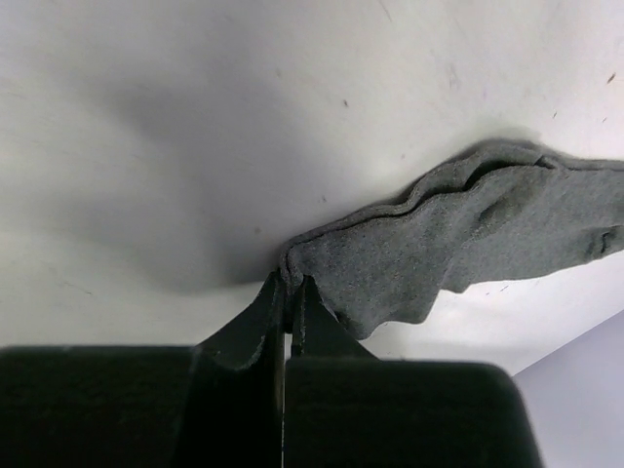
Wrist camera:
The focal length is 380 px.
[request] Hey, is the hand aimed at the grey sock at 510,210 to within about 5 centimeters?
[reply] no
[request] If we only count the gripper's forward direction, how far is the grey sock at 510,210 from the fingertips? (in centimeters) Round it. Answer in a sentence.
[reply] That'd be 3 centimeters.
